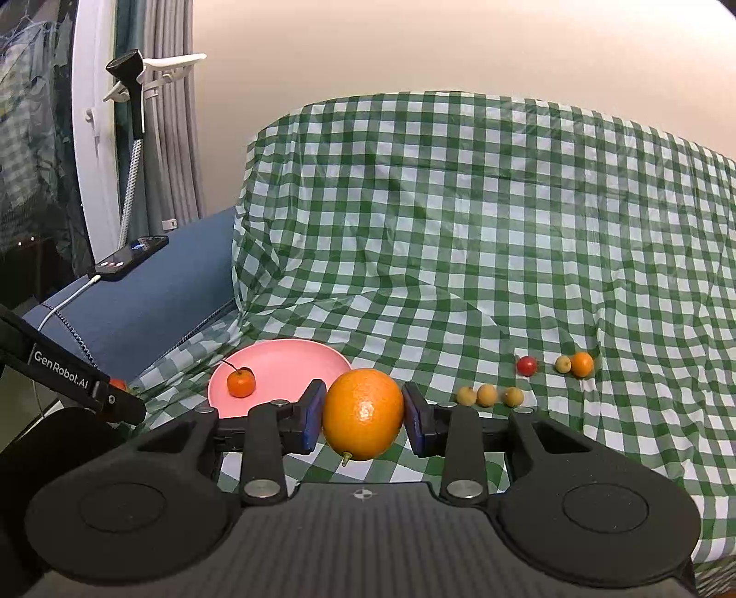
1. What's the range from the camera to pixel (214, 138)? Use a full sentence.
The depth of pixel (214, 138) is 101.9 centimeters.
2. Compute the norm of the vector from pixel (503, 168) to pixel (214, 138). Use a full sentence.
As the crow flies, pixel (503, 168) to pixel (214, 138) is 94.7 centimeters.
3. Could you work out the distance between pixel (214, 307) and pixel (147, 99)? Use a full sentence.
The distance separating pixel (214, 307) and pixel (147, 99) is roughly 66.5 centimeters.
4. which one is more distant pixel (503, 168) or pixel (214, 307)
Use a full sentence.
Between pixel (503, 168) and pixel (214, 307), the more distant from the lens is pixel (503, 168).
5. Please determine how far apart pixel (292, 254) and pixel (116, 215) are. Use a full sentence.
The vector from pixel (292, 254) to pixel (116, 215) has a length of 78.7 centimeters.
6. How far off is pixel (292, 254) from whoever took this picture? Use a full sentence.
Measured from the camera, pixel (292, 254) is 75.7 centimeters away.
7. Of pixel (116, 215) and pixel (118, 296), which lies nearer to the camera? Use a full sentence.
Between pixel (116, 215) and pixel (118, 296), the one more in the foreground is pixel (118, 296).
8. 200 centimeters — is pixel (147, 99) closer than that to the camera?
yes
